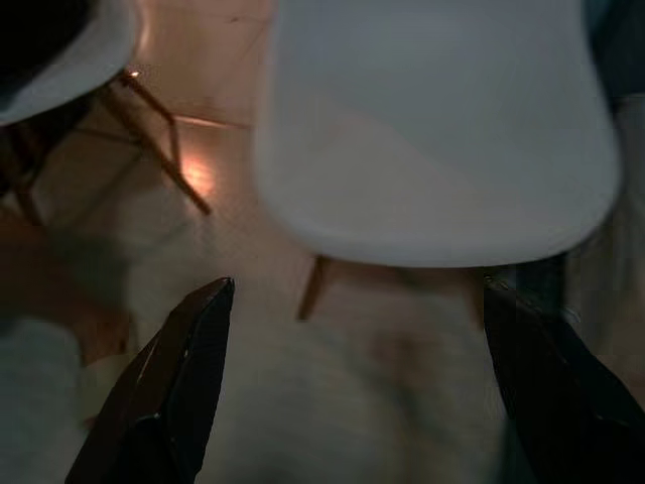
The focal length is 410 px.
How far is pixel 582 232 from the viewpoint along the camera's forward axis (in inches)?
17.65

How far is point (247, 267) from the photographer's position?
914mm

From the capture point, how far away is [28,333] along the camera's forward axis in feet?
2.878

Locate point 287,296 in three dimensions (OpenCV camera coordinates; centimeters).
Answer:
(-7.1, 12.0, 87.7)

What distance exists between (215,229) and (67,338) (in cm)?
37.7

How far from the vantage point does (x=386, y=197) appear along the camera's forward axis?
49.3 cm

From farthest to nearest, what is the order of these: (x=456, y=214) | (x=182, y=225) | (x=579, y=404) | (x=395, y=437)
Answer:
(x=182, y=225)
(x=395, y=437)
(x=456, y=214)
(x=579, y=404)

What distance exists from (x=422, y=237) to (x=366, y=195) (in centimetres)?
8.5

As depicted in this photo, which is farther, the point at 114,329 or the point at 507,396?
the point at 114,329

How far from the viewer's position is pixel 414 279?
87.5cm

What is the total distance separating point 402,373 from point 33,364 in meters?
0.744

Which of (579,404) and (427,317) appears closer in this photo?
(579,404)

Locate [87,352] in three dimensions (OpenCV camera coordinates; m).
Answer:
(-0.438, 0.210, 0.778)

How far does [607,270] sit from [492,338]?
0.496 metres

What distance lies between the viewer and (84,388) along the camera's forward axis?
777 mm

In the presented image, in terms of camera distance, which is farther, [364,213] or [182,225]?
[182,225]

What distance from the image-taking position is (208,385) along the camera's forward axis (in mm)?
85

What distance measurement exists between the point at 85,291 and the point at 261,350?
0.350 meters

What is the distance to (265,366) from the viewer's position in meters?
0.823

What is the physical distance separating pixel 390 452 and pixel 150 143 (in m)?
0.751

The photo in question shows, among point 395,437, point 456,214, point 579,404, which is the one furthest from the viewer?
point 395,437

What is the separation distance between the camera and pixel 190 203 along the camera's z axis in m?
1.020

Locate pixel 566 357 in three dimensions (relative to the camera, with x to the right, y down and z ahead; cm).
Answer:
(4.4, 2.1, 7.5)
